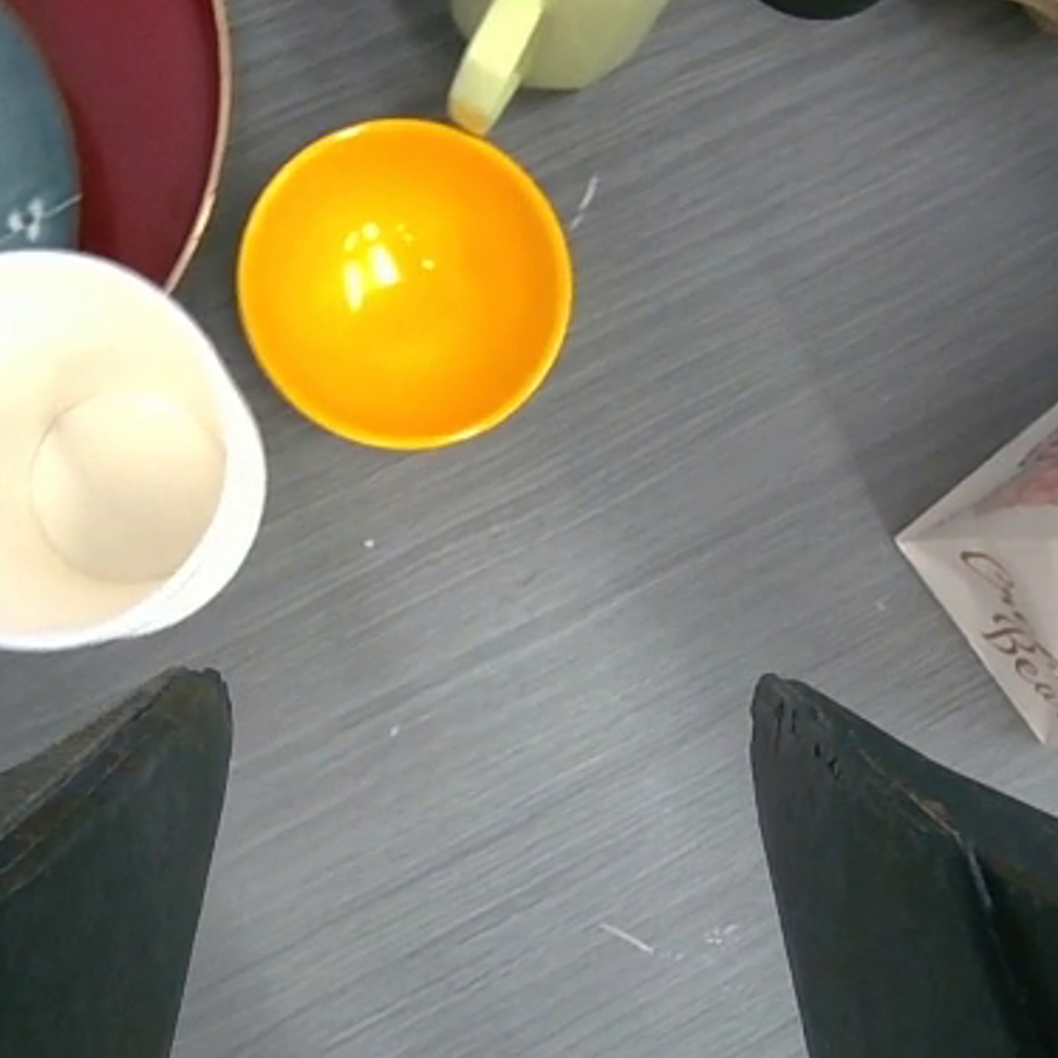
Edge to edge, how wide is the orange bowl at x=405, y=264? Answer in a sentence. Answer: A gripper closing on the orange bowl at x=405, y=264 needs an opening of about 11.2 cm.
